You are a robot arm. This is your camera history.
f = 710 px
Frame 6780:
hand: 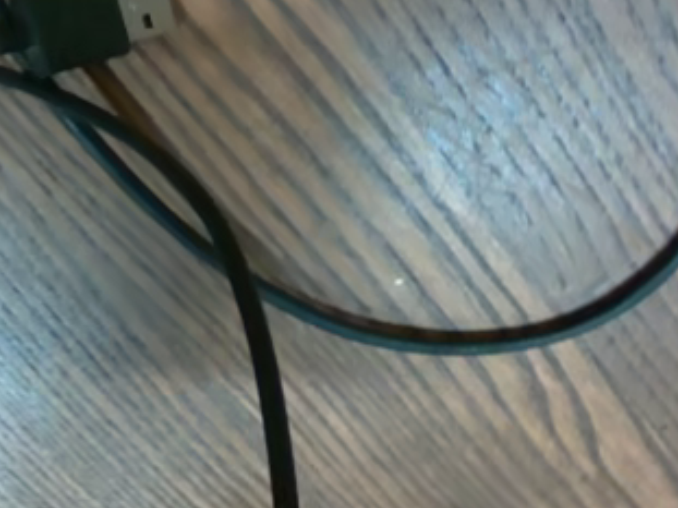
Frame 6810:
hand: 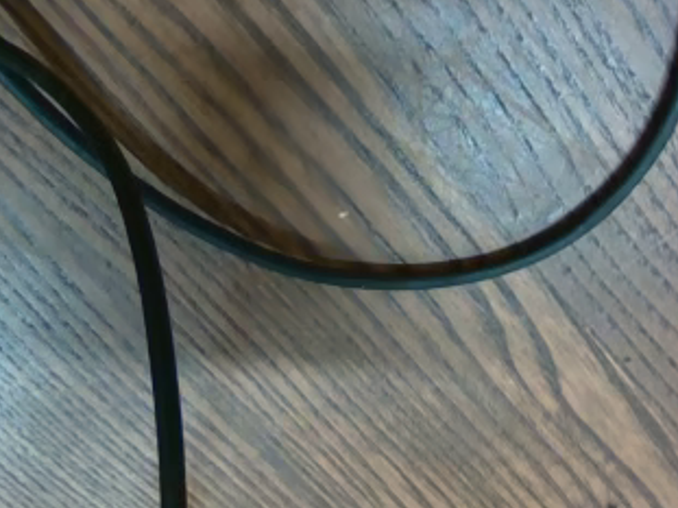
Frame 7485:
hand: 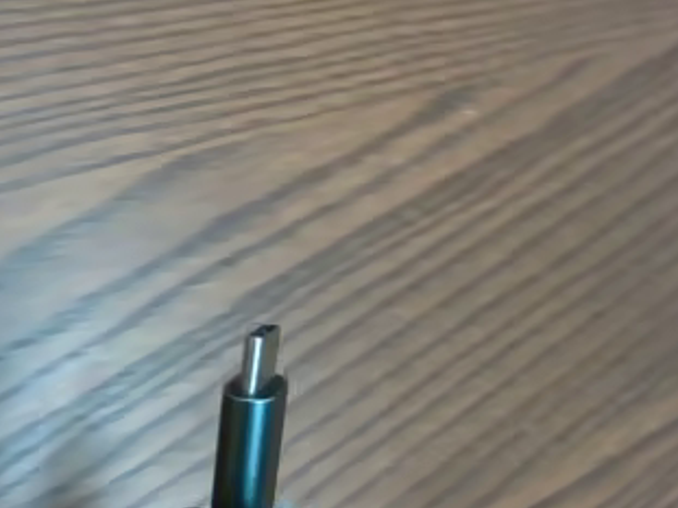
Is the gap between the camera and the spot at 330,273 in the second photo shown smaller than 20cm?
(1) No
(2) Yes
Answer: (2)
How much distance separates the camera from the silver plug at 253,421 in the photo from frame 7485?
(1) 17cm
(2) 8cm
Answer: (2)
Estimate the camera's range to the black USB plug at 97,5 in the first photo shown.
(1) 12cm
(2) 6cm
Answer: (1)
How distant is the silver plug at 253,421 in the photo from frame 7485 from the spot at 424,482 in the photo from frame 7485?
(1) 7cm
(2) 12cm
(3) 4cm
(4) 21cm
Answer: (2)
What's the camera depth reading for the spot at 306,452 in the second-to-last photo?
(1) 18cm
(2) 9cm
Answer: (1)
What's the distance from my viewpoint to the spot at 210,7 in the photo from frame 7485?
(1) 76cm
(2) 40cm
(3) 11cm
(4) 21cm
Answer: (4)
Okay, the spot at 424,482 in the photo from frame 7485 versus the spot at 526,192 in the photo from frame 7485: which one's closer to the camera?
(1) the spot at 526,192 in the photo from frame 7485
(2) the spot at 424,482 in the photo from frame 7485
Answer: (2)
